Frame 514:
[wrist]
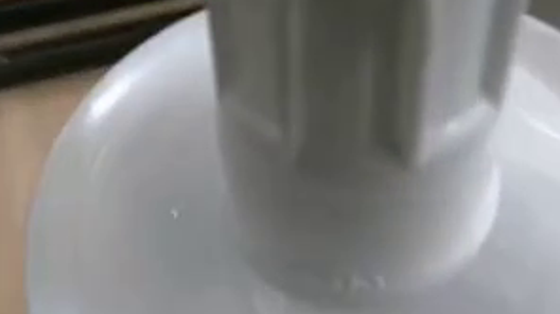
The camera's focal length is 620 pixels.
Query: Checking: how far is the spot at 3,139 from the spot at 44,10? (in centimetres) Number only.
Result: 10.8
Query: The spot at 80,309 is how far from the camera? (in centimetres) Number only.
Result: 6.3
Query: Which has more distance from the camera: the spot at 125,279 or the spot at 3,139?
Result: spot at 3,139
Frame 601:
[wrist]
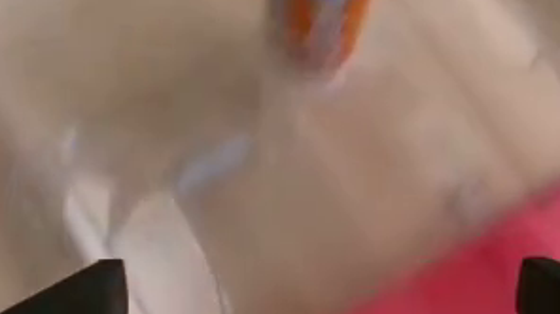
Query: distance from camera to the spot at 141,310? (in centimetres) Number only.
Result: 30.7
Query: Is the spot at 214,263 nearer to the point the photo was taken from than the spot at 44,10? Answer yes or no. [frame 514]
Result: yes
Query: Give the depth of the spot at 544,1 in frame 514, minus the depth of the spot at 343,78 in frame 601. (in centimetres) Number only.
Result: 147.7
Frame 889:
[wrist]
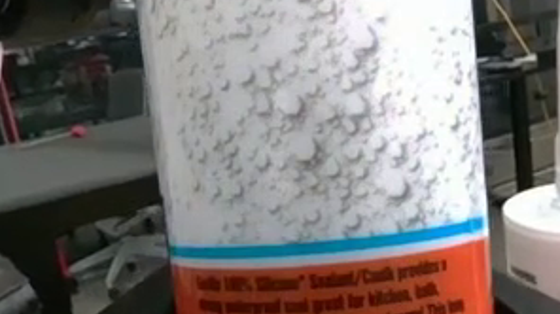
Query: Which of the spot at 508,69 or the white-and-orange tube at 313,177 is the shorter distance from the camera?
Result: white-and-orange tube at 313,177
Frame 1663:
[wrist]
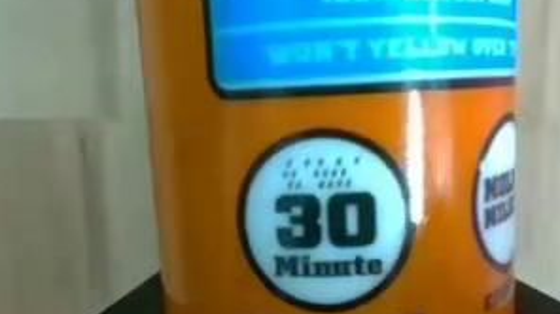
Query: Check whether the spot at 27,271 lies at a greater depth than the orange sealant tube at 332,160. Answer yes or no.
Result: yes
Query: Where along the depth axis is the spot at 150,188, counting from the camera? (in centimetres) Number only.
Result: 10.5
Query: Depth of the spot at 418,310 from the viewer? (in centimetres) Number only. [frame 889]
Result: 7.0
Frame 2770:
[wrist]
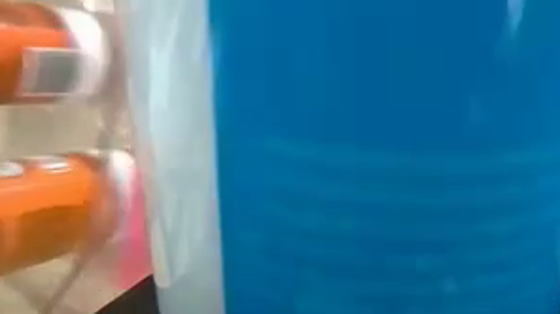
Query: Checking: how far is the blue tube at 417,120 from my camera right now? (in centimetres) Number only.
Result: 5.5
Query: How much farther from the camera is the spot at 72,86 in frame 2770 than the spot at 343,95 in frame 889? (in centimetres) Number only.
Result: 22.3
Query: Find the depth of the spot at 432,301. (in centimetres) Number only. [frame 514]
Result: 6.4
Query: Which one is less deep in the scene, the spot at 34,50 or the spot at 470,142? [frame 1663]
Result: spot at 470,142
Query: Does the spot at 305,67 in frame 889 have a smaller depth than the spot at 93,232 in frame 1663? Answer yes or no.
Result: yes
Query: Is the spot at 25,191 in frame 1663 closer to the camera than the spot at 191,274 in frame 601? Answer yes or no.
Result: yes
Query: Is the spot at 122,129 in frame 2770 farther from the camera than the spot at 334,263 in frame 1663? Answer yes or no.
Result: yes
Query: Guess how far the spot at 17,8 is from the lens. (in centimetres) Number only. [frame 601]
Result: 35.1
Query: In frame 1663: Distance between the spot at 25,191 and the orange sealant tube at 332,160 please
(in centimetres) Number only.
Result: 7.2
